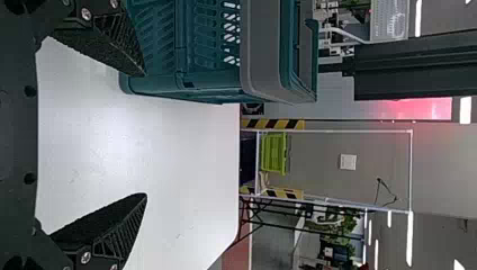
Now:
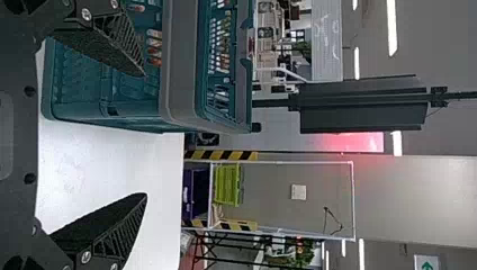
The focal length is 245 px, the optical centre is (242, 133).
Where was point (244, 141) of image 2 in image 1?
[290, 109]
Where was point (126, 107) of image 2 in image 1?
[202, 78]
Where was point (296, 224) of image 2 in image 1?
[345, 194]
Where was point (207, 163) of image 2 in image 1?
[253, 132]
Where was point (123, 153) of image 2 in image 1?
[188, 125]
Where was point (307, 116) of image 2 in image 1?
[363, 81]
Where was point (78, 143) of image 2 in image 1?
[151, 116]
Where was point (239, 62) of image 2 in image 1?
[303, 23]
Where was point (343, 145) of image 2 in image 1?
[402, 112]
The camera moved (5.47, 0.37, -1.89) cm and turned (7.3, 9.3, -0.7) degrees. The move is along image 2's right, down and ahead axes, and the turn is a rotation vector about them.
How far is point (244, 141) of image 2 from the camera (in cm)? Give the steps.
Same point in image 1: (290, 109)
Lens distortion: small
Corrected for the turn = (290, 109) rotated by (-7.3, -9.3, 0.7) degrees = (250, 141)
Disparity in x = 250 - 244 = 6 px, too small to triangulate
Depth: about 235.9 cm
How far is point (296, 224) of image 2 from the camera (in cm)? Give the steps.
Same point in image 1: (345, 194)
Lens distortion: small
Corrected for the turn = (345, 194) rotated by (-7.3, -9.3, 0.7) degrees = (303, 225)
Disparity in x = 303 - 296 = 7 px, too small to triangulate
Depth: about 212.5 cm
